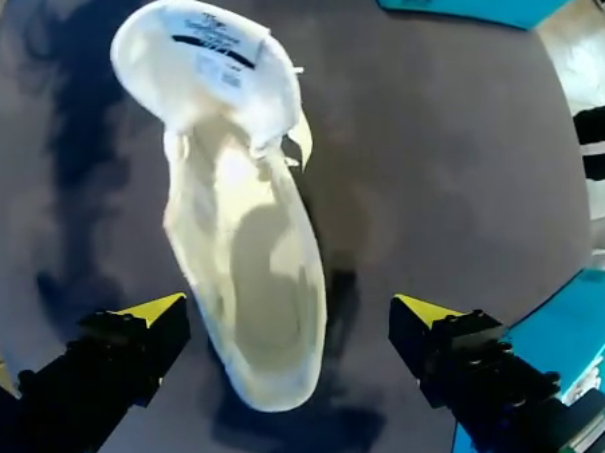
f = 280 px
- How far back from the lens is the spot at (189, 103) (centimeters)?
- Looks like 12.4 centimeters.
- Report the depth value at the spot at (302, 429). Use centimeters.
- That's 25.0 centimeters.
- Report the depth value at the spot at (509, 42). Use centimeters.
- Roughly 26.1 centimeters from the viewpoint.
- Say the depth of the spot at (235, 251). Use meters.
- 0.233 meters, roughly.
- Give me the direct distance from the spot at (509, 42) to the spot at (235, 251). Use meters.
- About 0.458 meters.
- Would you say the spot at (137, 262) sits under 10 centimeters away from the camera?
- no
